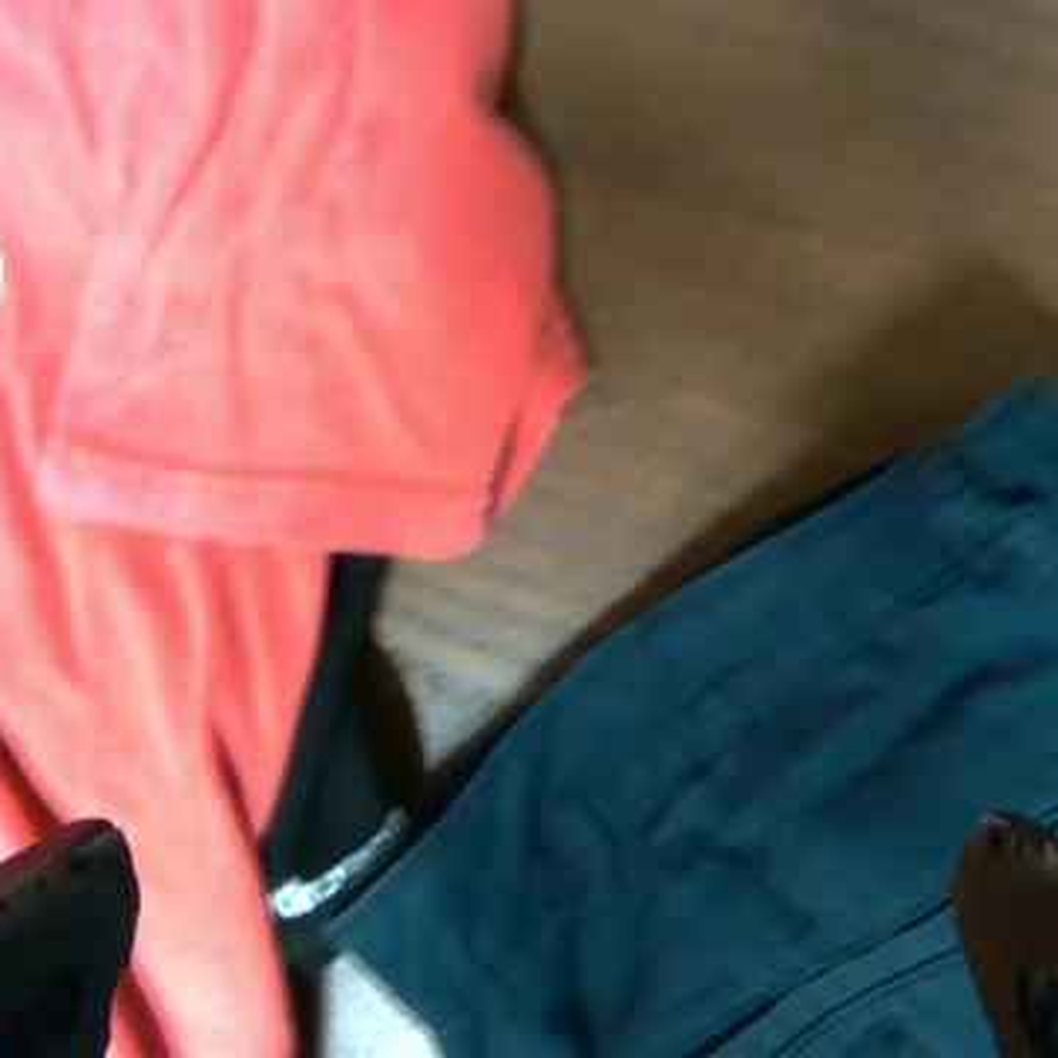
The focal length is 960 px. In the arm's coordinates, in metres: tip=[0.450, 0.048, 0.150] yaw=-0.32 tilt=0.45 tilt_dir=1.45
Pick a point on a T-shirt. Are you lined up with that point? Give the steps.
T-shirt: pixel (86, 327)
Where the gripper would land: (599, 655)
Offset right in the image ≈ -0.130 m
Offset up in the image ≈ 0.081 m
Image right, in the arm's axes = (cos(yaw), sin(yaw)) = (cos(-0.32), sin(-0.32)) = (0.949, -0.315)
Image up, in the arm's axes = (-sin(yaw), cos(yaw)) = (0.315, 0.949)
Move = offset right × image right + offset up × image up = -0.130 × (0.949, -0.315) + 0.081 × (0.315, 0.949) = (-0.098, 0.118) m
Goal = tip + move = (0.450, 0.048) + (-0.098, 0.118) = (0.352, 0.166) m
Length of the move = √((-0.098)² + 0.118²) = 0.153 m
Lined up (within 0.02 m)? 0.153 ≥ 0.02, so no
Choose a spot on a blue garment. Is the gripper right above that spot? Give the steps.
Blue garment: pixel (1041, 636)
Where the gripper would land: (599, 655)
Offset right in the image ≈ 0.098 m
Offset up in the image ≈ 0.009 m
Image right, in the arm's axes = (cos(yaw), sin(yaw)) = (cos(-0.32), sin(-0.32)) = (0.949, -0.315)
Image up, in the arm's axes = (-sin(yaw), cos(yaw)) = (0.315, 0.949)
Move = offset right × image right + offset up × image up = 0.098 × (0.949, -0.315) + 0.009 × (0.315, 0.949) = (0.096, -0.022) m
Goal = tip + move = (0.450, 0.048) + (0.096, -0.022) = (0.546, 0.026) m
Length of the move = √(0.096² + (-0.022)²) = 0.098 m
Lined up (within 0.02 m)? 0.098 ≥ 0.02, so no
